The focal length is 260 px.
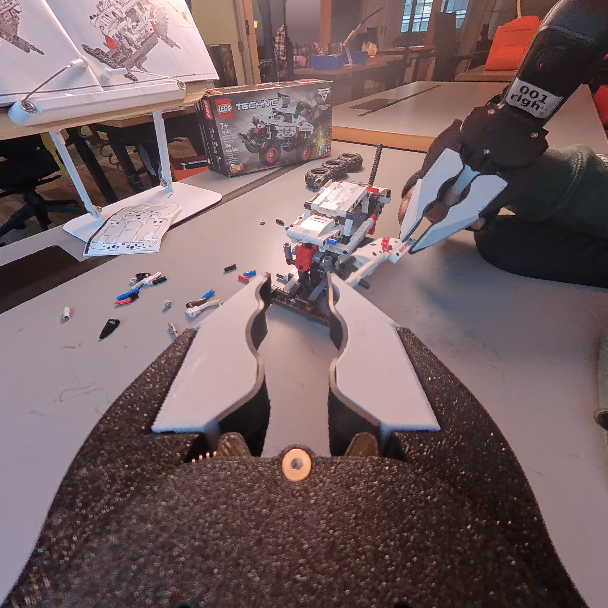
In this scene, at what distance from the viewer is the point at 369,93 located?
347.4cm

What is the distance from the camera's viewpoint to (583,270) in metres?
0.277

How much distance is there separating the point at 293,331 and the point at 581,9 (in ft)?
0.965

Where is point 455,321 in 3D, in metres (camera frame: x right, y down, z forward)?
(0.151, 0.017, 0.254)

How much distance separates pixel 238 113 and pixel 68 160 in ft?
0.993

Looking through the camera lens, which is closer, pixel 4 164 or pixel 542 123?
pixel 542 123

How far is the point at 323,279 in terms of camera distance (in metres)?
0.281

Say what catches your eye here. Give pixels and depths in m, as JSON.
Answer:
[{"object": "grey table", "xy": [460, 345], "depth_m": 0.234}]

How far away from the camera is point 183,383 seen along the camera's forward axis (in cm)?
7.4

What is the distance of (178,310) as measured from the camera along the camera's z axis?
0.280m

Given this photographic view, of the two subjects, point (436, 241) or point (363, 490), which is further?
point (436, 241)

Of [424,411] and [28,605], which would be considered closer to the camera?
[28,605]

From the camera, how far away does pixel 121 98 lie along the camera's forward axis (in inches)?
12.50

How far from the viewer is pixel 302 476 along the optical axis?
52 millimetres

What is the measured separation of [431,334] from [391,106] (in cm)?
101.6

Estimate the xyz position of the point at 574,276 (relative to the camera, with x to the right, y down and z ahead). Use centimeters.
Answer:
(29.7, -3.0, 28.0)

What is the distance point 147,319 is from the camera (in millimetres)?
271

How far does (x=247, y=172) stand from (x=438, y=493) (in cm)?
63.6
